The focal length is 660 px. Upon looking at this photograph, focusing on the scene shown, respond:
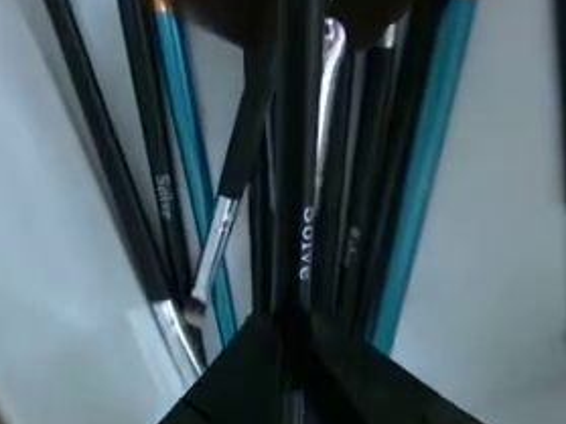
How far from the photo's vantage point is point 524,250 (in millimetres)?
188

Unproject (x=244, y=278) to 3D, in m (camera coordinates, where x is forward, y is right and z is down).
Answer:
(0.176, -0.011, 0.018)

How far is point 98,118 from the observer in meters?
0.156

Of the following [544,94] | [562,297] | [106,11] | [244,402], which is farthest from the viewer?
[562,297]

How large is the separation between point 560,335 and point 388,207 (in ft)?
0.233

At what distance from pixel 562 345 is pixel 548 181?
5.2cm

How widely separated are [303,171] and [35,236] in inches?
3.28

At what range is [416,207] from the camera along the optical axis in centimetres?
17.5

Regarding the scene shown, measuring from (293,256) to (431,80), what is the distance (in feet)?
0.260

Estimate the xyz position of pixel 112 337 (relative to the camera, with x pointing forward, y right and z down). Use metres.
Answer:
(0.171, -0.045, 0.033)

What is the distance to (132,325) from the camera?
0.571 ft

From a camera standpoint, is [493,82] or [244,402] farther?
[493,82]

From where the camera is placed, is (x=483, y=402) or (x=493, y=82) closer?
(x=493, y=82)

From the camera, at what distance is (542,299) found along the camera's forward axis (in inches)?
7.65

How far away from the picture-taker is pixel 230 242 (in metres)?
0.172

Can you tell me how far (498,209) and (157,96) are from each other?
3.77 inches

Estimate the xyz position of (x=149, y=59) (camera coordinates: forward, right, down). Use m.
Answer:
(0.155, -0.032, -0.035)

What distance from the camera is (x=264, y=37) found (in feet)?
0.504

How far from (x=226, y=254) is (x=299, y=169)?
2.94 inches

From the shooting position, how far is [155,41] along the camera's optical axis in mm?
154

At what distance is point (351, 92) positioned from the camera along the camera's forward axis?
164 millimetres

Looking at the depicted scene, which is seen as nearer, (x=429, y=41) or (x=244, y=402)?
(x=244, y=402)

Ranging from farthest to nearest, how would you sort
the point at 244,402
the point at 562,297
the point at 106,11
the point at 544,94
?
the point at 562,297 → the point at 544,94 → the point at 106,11 → the point at 244,402
